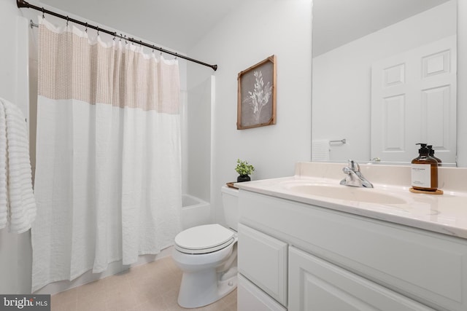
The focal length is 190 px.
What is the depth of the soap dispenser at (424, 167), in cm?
73.8
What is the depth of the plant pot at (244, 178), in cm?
150.0
